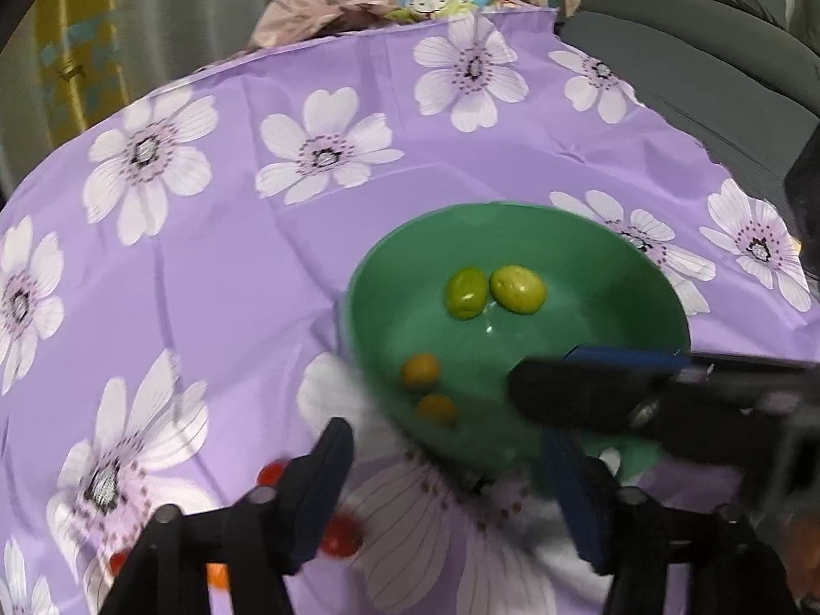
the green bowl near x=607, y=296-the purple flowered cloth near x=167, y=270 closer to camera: the green bowl
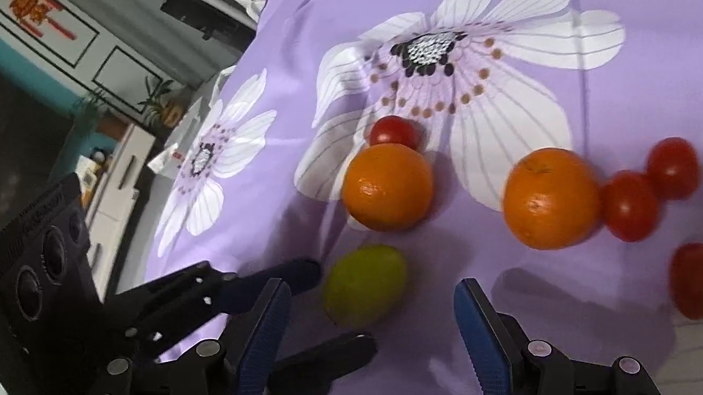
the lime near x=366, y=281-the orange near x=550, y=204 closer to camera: the orange
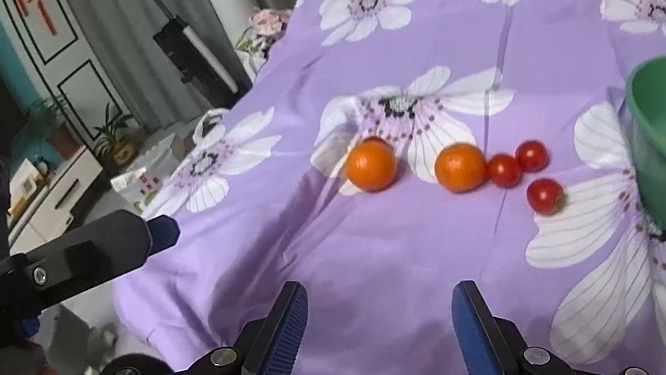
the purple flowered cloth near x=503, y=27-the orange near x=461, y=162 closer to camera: the orange
